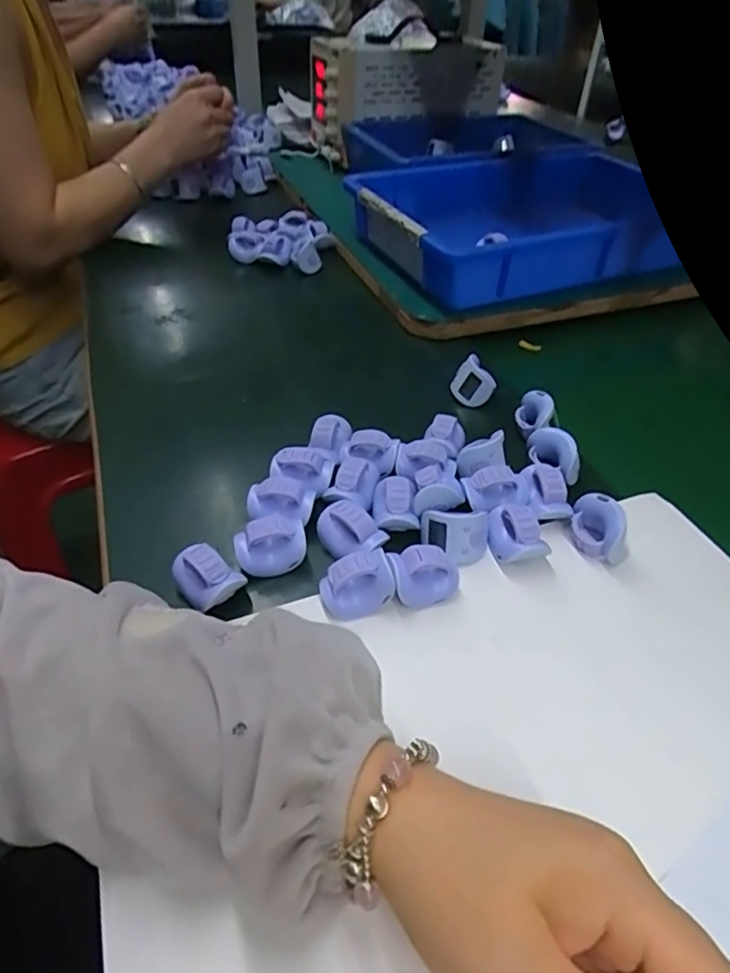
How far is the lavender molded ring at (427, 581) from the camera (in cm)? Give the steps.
Endpoints: (395, 584), (457, 568)
True size ~ 3.6 cm
Size in the image = sqrt((457 - 395)**2 + (584 - 568)**2) = 64 px
Focal length ~ 590 px
Depth = focal length * true size / size in the image = 590 * 3.6 / 64 = 33.2 cm
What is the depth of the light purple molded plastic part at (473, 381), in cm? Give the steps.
Endpoints: (460, 365), (487, 401)
True size ~ 3.7 cm
Size in the image = sqrt((487 - 460)**2 + (401 - 365)**2) = 45 px
Depth = focal length * true size / size in the image = 590 * 3.7 / 45 = 48.5 cm
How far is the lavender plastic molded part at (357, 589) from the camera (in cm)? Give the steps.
Endpoints: (320, 600), (392, 571)
True size ~ 4.3 cm
Size in the image = sqrt((392 - 320)**2 + (600 - 571)**2) = 78 px
Depth = focal length * true size / size in the image = 590 * 4.3 / 78 = 32.5 cm
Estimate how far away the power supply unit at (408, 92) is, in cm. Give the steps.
Endpoints: (311, 98), (499, 98)
True size ~ 27.6 cm
Size in the image = 499 - 311 = 188 px
Depth = focal length * true size / size in the image = 590 * 27.6 / 188 = 86.6 cm
